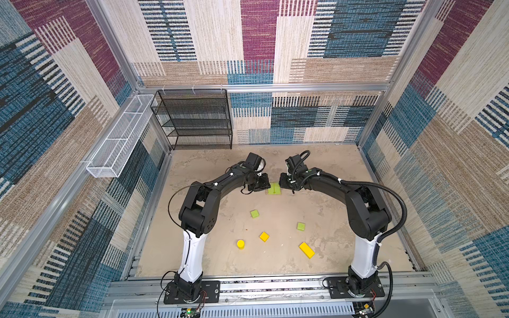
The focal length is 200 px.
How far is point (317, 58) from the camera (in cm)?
87.3
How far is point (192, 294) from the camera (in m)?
0.662
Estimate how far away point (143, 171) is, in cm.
101.0
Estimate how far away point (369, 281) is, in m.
0.653
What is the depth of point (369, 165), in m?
1.182
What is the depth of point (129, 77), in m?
0.890
